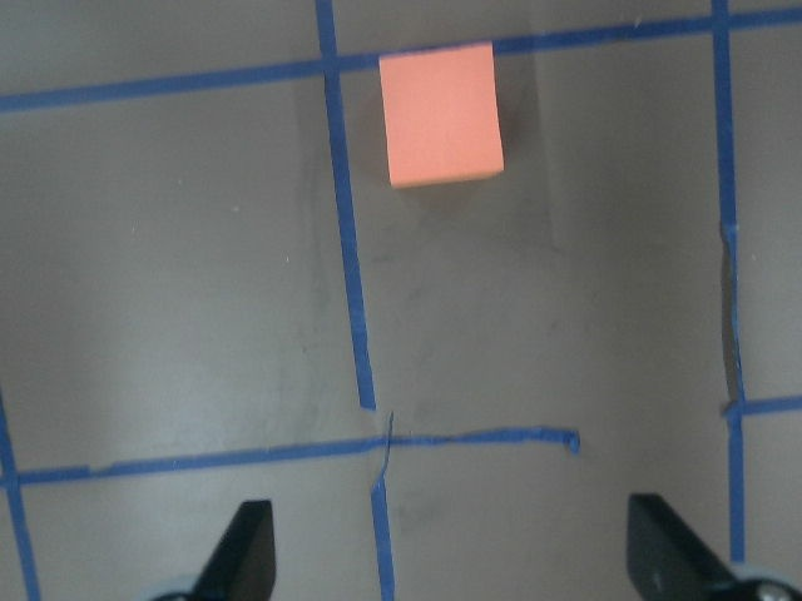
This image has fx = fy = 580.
Prompt: Give me the range from the camera to the orange block. (Unit: m)
Response: It's roughly 0.302m from the lens.

Prompt: Please work out how wide the orange block is. (Unit: m)
Response: Somewhere near 0.058m.

